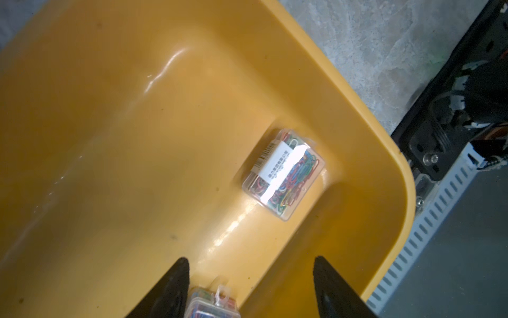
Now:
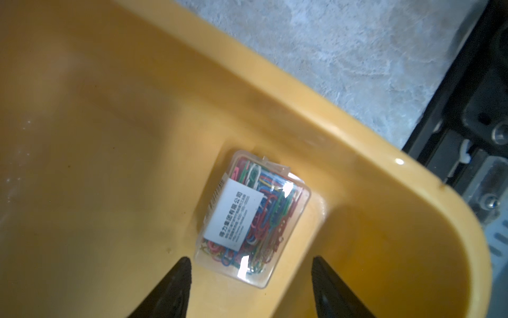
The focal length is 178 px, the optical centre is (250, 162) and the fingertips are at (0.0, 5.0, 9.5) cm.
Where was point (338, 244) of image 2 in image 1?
[331, 208]
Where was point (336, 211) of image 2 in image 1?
[333, 185]
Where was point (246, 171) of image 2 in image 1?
[291, 140]
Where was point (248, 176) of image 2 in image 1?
[290, 144]
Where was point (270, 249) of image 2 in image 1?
[292, 197]
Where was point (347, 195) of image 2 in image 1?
[343, 174]
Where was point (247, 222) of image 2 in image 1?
[285, 174]
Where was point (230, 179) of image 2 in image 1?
[283, 141]
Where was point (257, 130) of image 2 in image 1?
[298, 118]
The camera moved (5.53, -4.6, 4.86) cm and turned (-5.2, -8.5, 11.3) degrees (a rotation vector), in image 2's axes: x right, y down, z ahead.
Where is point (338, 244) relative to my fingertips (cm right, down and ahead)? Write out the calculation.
Same point in image 1: (331, 208)
Lens distortion: small
Without the rotation = (331, 208) rotated by (5.2, 8.5, -11.3) degrees = (370, 174)
Parallax in y = 174 - 244 = -70 px
Pixels from centre = 174 - 162 = 12 px
Depth = (focal length * move down - pixels from centre * move ahead) / parallax = (178 * (-4.6) - 12 * 4.86) / (-70) = (-818.8 - 58.32) / (-70) = -877.12 / (-70) = 12.5 cm
Right of the camera ≈ 6.1 cm
Down from the camera ≈ 5.4 cm
From the fingertips = (right, down, depth) - fingertips = (6.1, 5.4, 12.5) - (0.0, 5.0, 9.5) = (6.1, 0.4, 3.0) cm
Would closing now pinch that exact spot? no
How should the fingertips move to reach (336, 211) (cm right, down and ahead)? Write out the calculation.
Same point in image 1: (333, 185)
Lens distortion: small
Without the rotation = (333, 185) rotated by (5.2, 8.5, -11.3) degrees = (369, 149)
Parallax in y = 149 - 211 = -62 px
Pixels from centre = 149 - 162 = -13 px
Depth = (focal length * move down - pixels from centre * move ahead) / parallax = (178 * (-4.6) - (-13) * 4.86) / (-62) = (-818.8 - (-63.18)) / (-62) = -755.62 / (-62) = 12.2 cm
Right of the camera ≈ 5.9 cm
Down from the camera ≈ 3.1 cm
From the fingertips = (right, down, depth) - fingertips = (5.9, 3.1, 12.2) - (0.0, 5.0, 9.5) = (5.9, -1.9, 2.7) cm
Would closing now pinch that exact spot? no
